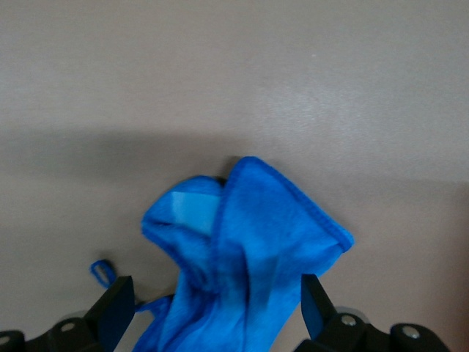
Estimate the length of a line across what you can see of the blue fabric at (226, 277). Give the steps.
Actual span ≈ 11.6 cm
Edge pixels: (146, 213), (284, 323)
Apparent span = √((284 − 146)² + (323 − 213)²) = 176 px
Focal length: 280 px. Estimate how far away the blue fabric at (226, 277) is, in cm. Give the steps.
Distance from the camera = focal length × actual span ÷ apparent span = 280 × 11.6 ÷ 176 = 18.5 cm
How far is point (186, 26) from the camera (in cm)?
17.5
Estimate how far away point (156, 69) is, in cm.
17.8
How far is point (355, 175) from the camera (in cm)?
19.0
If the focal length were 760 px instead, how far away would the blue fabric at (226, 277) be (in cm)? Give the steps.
Distance from the camera = focal length × actual span ÷ apparent span = 760 × 11.6 ÷ 176 = 50.1 cm
